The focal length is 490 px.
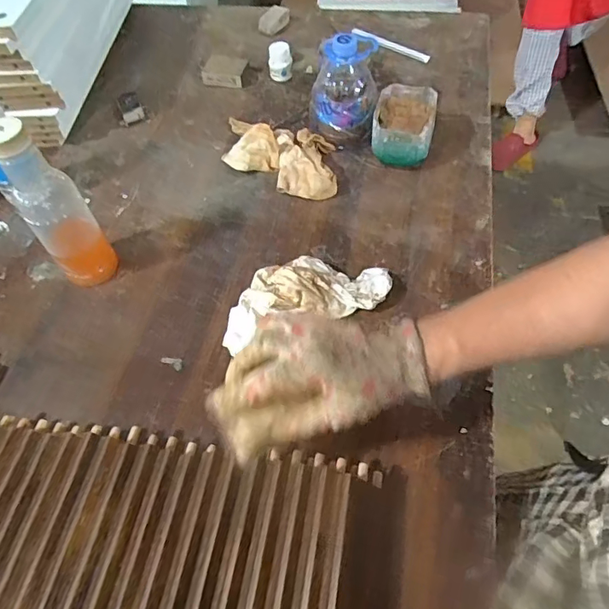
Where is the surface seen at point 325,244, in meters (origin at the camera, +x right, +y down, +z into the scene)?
(0.025, -0.073, 0.594)

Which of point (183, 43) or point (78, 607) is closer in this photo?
point (78, 607)

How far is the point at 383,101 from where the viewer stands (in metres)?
0.657

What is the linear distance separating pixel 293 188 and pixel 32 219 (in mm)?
303

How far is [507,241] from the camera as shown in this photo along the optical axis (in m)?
1.586

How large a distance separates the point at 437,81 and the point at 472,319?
55.9 cm

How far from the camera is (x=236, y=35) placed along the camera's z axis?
34.48 inches

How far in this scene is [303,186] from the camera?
0.629 meters

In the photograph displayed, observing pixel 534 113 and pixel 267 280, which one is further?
pixel 534 113

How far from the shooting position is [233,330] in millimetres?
517

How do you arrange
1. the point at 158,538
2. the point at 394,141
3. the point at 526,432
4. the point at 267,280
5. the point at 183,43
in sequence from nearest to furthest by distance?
the point at 158,538 → the point at 267,280 → the point at 394,141 → the point at 183,43 → the point at 526,432

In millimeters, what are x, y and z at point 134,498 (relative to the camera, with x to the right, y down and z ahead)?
(-137, 156, 394)

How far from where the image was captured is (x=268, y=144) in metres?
0.659

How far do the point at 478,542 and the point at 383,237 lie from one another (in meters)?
0.340

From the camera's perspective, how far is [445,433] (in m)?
0.470

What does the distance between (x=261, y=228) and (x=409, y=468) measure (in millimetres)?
334

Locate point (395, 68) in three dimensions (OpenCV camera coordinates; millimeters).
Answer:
(149, -387, 796)

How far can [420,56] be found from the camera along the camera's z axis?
2.611ft

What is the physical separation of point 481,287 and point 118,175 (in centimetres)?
51.0

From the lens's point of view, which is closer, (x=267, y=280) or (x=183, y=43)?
(x=267, y=280)

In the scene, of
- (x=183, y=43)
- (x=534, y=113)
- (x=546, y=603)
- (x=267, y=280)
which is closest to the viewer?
(x=546, y=603)

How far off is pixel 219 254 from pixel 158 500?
0.979 feet

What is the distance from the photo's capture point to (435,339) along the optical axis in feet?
1.180
